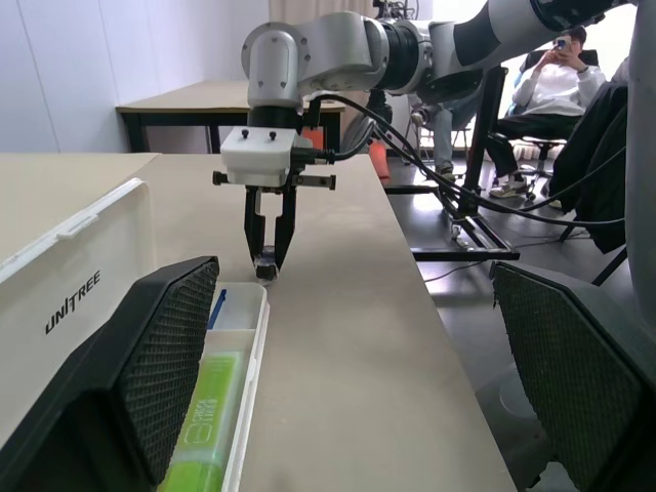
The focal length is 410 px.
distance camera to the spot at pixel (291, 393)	26.3 centimeters.
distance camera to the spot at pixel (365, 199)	60.1 centimeters.
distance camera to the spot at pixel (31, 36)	91.7 centimeters.
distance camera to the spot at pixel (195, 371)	8.7 centimeters.
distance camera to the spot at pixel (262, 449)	22.6 centimeters.
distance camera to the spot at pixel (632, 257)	31.2 centimeters.
